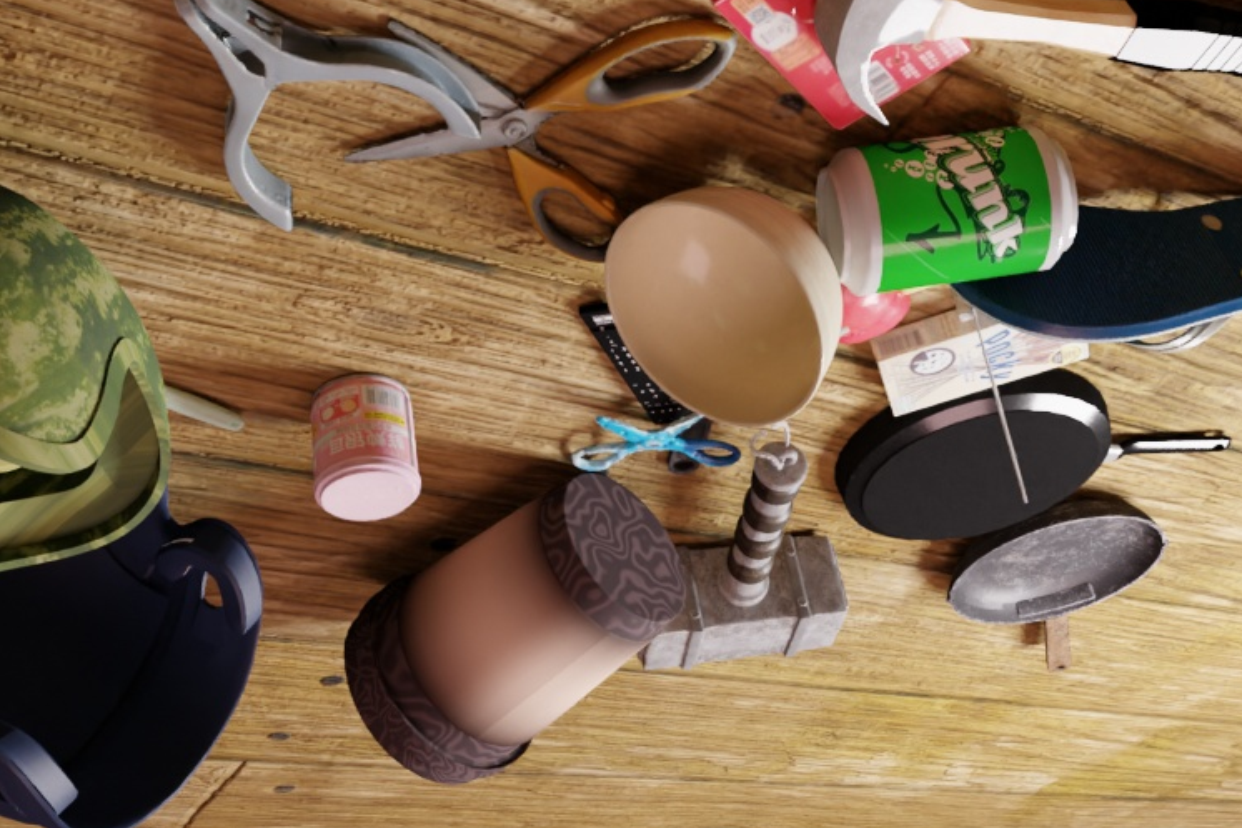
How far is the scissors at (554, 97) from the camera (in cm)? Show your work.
Edge pixels: (392, 33), (737, 36)
Real span parallel to the image plane ≈ 19.0 cm
Span in pixels = sqrt((737 - 392)^2 + (36 - 33)^2) = 345 px
Focal length ≈ 1530 px
Depth = focal length * real span / span in pixels = 1530 * 19.0 / 345 = 84.3 cm
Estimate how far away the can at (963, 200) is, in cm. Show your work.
Edge pixels: (817, 226), (1076, 192)
Real span parallel to the image plane ≈ 15.6 cm
Span in pixels = sqrt((1076 - 817)^2 + (226 - 192)^2) = 261 px
Depth = focal length * real span / span in pixels = 1530 * 15.6 / 261 = 91.4 cm
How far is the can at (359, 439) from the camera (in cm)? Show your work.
Edge pixels: (365, 373), (365, 522)
Real span parallel to the image plane ≈ 9.8 cm
Span in pixels = 522 - 373 = 149 px
Depth = focal length * real span / span in pixels = 1530 * 9.8 / 149 = 100.6 cm
